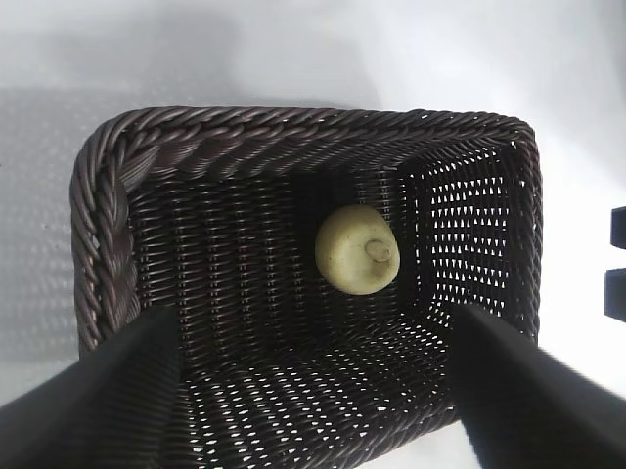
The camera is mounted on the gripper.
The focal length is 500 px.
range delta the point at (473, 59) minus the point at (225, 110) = 218 mm.
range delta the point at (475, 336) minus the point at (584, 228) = -421 mm.
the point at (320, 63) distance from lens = 356 mm.
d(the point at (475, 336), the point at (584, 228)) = 487 mm.
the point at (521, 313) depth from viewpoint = 327 mm.
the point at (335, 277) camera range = 337 mm.
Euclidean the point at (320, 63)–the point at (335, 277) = 151 mm.
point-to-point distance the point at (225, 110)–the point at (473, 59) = 292 mm.
